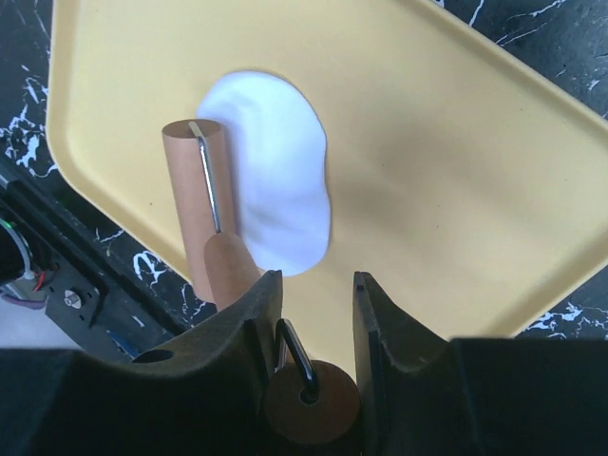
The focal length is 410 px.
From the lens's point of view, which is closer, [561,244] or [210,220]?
[561,244]

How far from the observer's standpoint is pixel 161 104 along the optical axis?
0.832ft

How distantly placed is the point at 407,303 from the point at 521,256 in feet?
0.22

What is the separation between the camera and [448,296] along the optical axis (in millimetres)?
213

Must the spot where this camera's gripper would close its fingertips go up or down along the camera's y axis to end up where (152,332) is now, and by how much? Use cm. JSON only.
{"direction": "down", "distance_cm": 7.4}

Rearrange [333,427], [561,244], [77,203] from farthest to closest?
[77,203] → [561,244] → [333,427]

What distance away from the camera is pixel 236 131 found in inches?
9.14

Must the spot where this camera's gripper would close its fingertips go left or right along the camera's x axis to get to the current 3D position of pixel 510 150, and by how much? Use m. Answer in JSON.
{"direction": "right", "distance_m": 0.084}

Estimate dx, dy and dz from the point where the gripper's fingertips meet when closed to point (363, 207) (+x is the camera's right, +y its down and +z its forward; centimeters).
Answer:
(2.7, -3.0, 6.7)

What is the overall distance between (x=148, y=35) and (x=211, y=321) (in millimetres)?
201

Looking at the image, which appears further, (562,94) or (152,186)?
(152,186)

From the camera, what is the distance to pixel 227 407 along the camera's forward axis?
0.220 feet

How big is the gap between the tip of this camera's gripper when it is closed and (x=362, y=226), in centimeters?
7.9

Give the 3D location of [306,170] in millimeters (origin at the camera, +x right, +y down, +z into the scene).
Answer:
(2, -31, 222)

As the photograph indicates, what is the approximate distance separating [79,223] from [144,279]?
7.3 centimetres

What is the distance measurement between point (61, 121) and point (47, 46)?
47 millimetres

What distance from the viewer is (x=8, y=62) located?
1.013ft

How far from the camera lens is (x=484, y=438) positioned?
2.8 centimetres

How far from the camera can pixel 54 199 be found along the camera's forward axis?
35.5 centimetres

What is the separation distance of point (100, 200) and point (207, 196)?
131 mm

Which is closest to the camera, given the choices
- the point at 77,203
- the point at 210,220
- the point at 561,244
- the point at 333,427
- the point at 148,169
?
the point at 333,427

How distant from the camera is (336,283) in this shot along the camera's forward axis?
9.66 inches

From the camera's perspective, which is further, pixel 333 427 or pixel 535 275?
pixel 535 275

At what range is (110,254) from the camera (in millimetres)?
351

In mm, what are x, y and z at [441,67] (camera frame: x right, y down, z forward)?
(59, -68, 171)

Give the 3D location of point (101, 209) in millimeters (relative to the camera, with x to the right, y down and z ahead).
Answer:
(-144, -13, 307)

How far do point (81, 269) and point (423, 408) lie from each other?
39.4 cm
